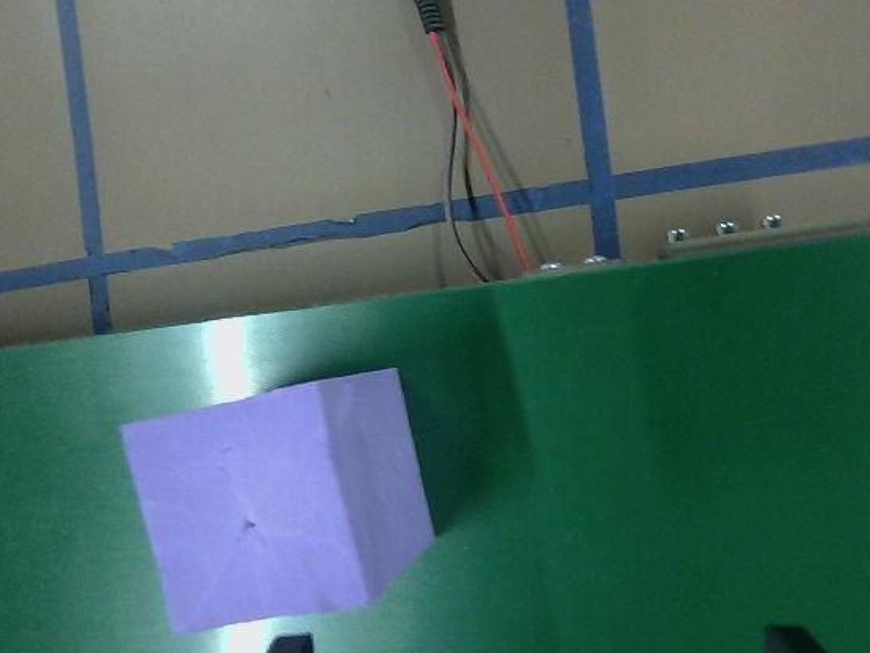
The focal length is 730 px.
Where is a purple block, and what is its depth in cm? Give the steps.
Pixel: (284, 506)
Endpoints: (149, 536), (418, 475)
Span in the image = sqrt((418 - 149)**2 + (536 - 475)**2) = 276 px
Actual span ~ 7.9 cm
Depth = focal length * actual span / span in the image = 730 * 7.9 / 276 = 20.9 cm
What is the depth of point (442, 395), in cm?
23.8
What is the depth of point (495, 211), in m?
0.304
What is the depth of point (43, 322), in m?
0.352
